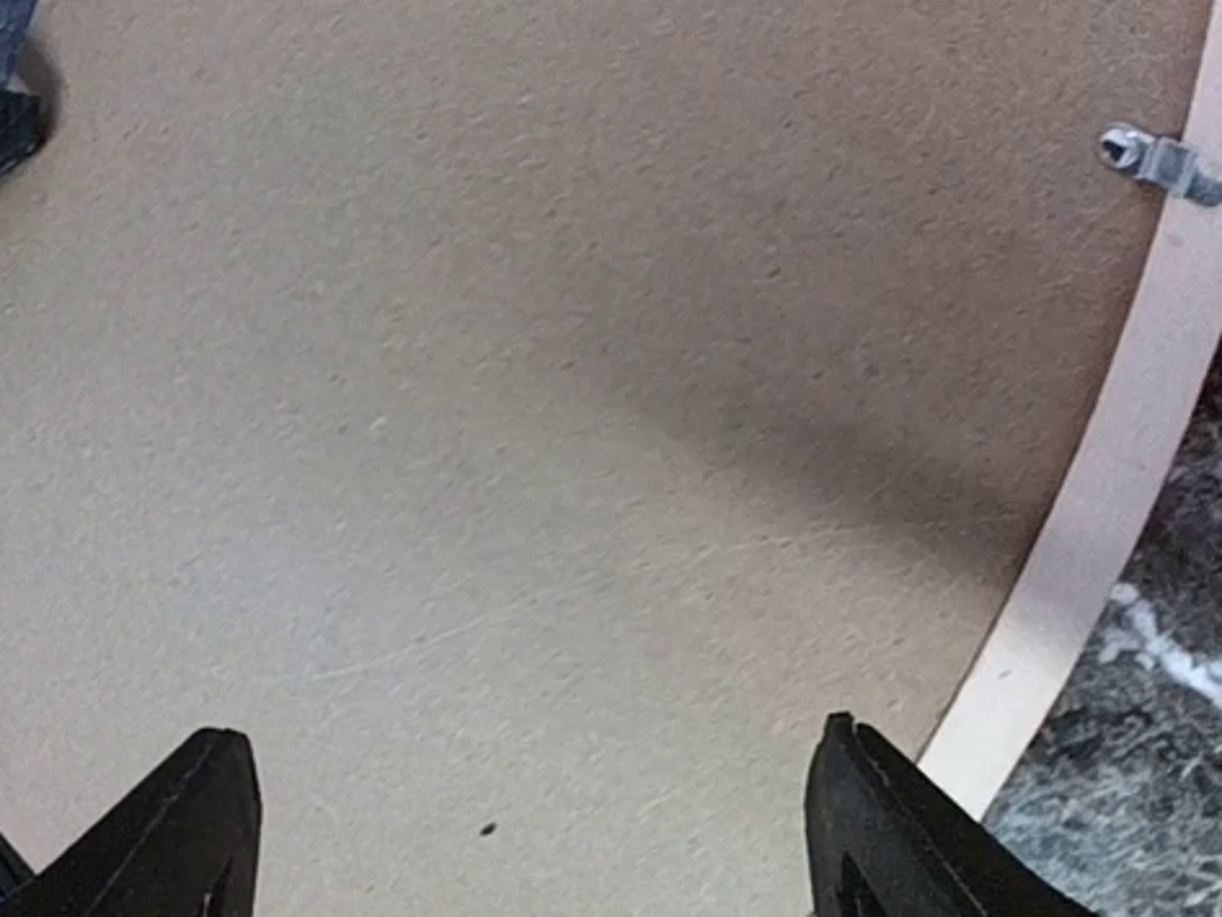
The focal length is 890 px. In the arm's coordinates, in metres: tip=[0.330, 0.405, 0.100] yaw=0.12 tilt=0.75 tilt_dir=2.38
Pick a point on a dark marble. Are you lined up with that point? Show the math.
Dark marble: pixel (1192, 794)
Going straight down, the gripper lands at: (714, 655)
Offset right in the image ≈ 0.091 m
Offset up in the image ≈ -0.031 m
Image right, in the arm's axes = (cos(yaw), sin(yaw)) = (cos(0.12), sin(0.12)) = (0.993, 0.120)
Image up, in the arm's axes = (-sin(yaw), cos(yaw)) = (-0.120, 0.993)
Move = offset right · image right + offset up · image up = 0.091 · (0.993, 0.120) + (-0.031) · (-0.120, 0.993) = (0.094, -0.020) m
Goal = tip + move = (0.330, 0.405) + (0.094, -0.020) = (0.424, 0.385) m
Distance to move = √(0.094² + (-0.020)²) = 0.096 m
Lined up (within 0.02 m)? 0.096 ≥ 0.02, so no
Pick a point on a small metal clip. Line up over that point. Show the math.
Small metal clip: pixel (1158, 161)
Going straight down, the gripper lands at: (714, 655)
Offset right in the image ≈ 0.080 m
Offset up in the image ≈ 0.082 m
Image right, in the arm's axes = (cos(yaw), sin(yaw)) = (cos(0.12), sin(0.12)) = (0.993, 0.120)
Image up, in the arm's axes = (-sin(yaw), cos(yaw)) = (-0.120, 0.993)
Move = offset right · image right + offset up · image up = 0.080 · (0.993, 0.120) + 0.082 · (-0.120, 0.993) = (0.070, 0.091) m
Goal = tip + move = (0.330, 0.405) + (0.070, 0.091) = (0.400, 0.496) m
Distance to move = √(0.070² + 0.091²) = 0.115 m
Lined up to begin with (within 0.02 m)? 0.115 ≥ 0.02, so no
